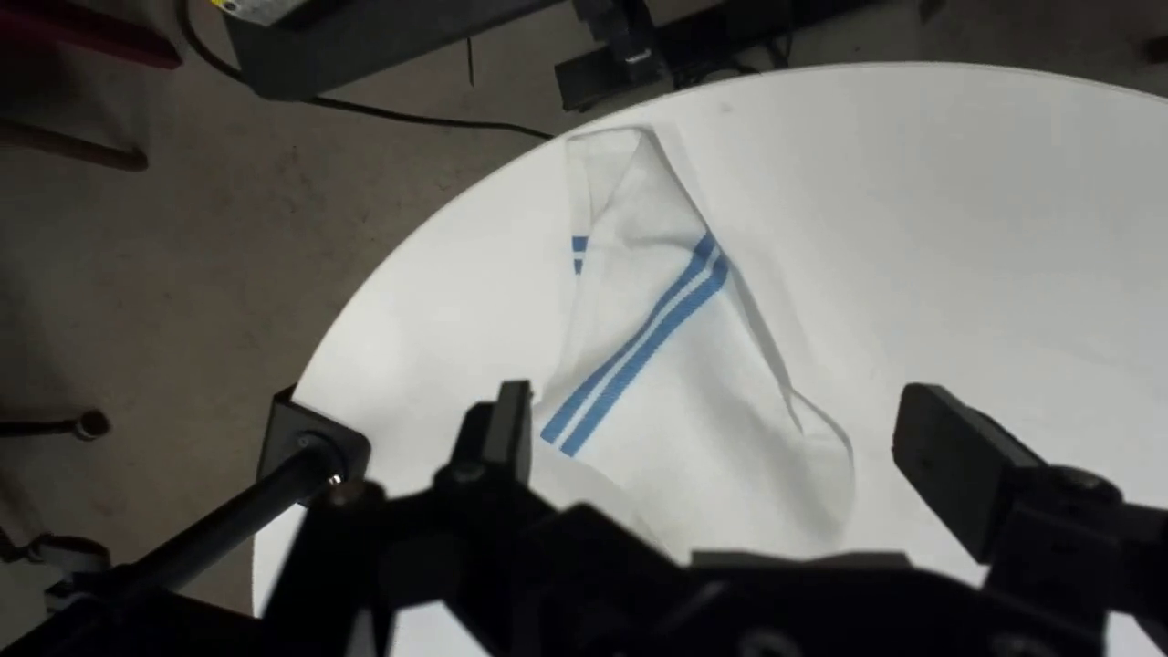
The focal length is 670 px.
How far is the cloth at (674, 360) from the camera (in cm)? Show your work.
True size: about 17.5 cm
Edges: (543, 444), (755, 310)
Size in pixels = sqrt((755 - 543)^2 + (444 - 310)^2) = 251 px
Depth = focal length * true size / size in pixels = 670 * 17.5 / 251 = 46.7 cm
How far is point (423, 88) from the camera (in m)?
1.247
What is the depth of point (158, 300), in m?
1.525
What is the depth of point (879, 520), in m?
0.445
